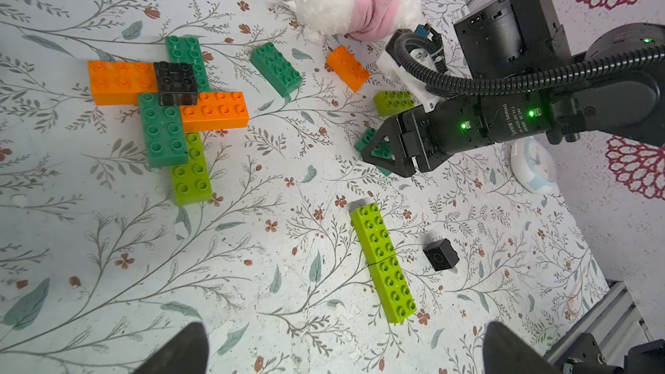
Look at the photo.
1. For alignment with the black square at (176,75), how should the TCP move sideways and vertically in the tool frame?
left: 6.4 inches and up: 1.6 inches
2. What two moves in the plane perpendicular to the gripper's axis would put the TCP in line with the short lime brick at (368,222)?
right: 0.9 inches and down: 4.8 inches
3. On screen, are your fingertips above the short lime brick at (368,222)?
no
